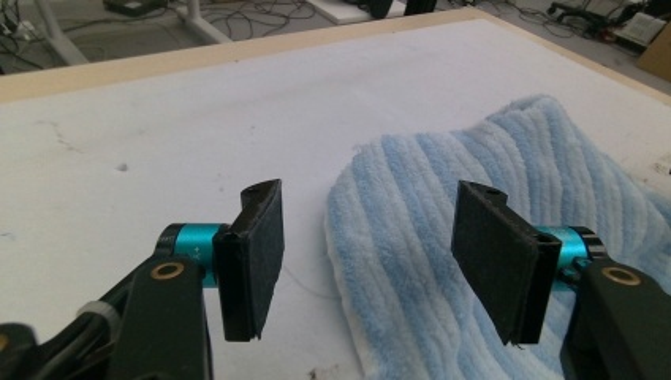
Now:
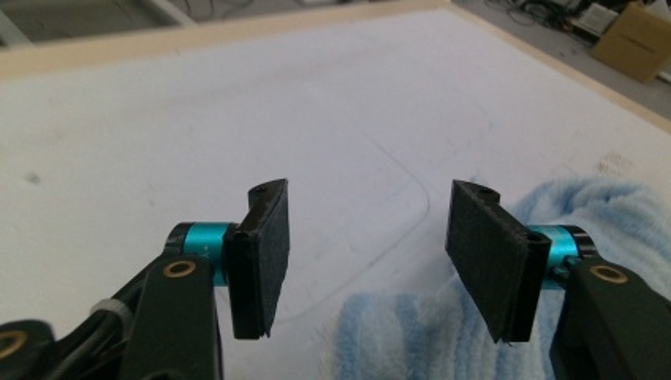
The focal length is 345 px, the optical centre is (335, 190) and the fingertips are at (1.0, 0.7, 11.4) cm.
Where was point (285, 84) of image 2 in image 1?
[333, 88]
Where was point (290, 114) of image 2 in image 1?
[339, 115]
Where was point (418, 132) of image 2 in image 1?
[461, 131]
